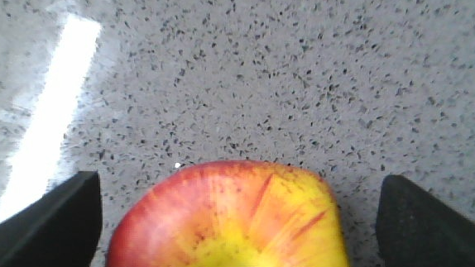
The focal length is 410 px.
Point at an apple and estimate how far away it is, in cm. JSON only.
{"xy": [230, 236], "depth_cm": 9.4}
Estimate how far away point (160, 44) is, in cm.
17.4
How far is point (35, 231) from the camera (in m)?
0.08
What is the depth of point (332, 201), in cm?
10.4
